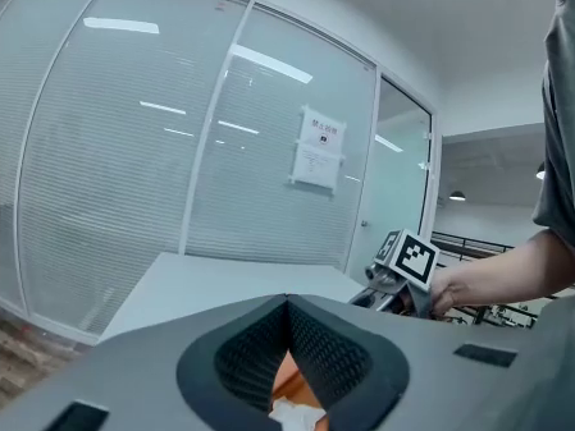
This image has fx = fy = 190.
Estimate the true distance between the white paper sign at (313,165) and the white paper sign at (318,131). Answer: 8.9 inches
